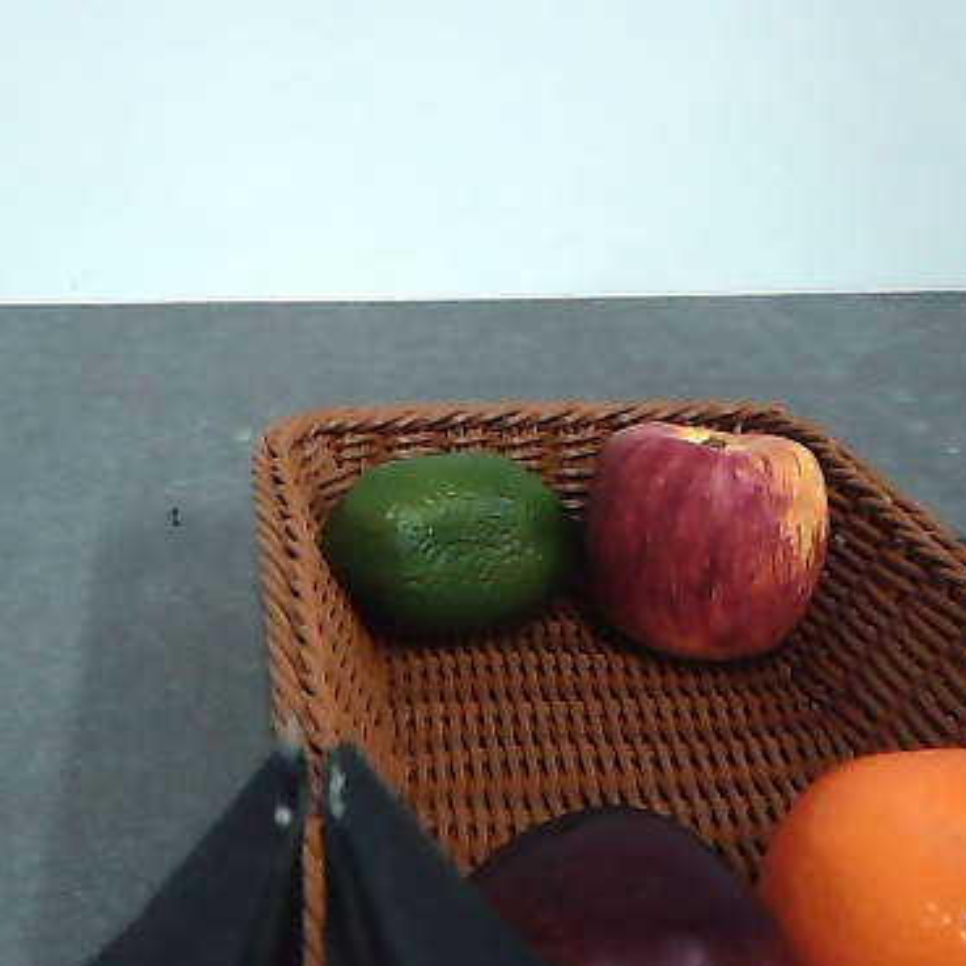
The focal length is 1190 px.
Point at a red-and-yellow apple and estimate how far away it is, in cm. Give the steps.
Location: (705, 519)
Edge pixels: (587, 529), (823, 557)
Span in the image = sqrt((823 - 587)^2 + (557 - 529)^2) = 238 px
Actual span ≈ 6.8 cm
Depth = focal length * actual span / span in the image = 1190 * 6.8 / 238 = 34.0 cm
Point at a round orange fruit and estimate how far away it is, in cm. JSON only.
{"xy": [946, 886], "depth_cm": 21.6}
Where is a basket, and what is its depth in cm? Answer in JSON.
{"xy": [537, 721], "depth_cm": 34.7}
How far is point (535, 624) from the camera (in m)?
0.39
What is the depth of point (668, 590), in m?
0.35
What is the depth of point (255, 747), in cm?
35.0
